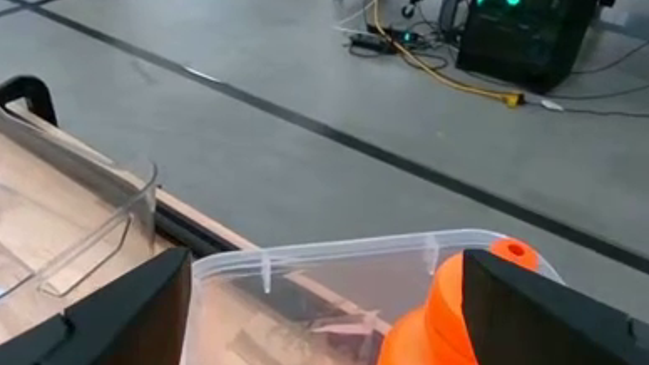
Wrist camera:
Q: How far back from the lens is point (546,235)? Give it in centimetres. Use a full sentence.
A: From the viewpoint of this photo, point (546,235) is 188.9 centimetres away.
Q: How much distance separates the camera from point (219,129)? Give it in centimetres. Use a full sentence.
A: Point (219,129) has a depth from the camera of 223.2 centimetres.
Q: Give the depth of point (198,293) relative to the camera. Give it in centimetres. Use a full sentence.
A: From the viewpoint of this photo, point (198,293) is 25.3 centimetres away.
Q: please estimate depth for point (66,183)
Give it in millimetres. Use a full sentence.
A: In camera coordinates, point (66,183) has a depth of 523 millimetres.
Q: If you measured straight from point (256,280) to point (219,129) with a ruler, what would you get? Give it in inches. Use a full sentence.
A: Going straight from point (256,280) to point (219,129) covers 79.6 inches.
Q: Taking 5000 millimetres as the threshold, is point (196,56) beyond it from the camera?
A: No
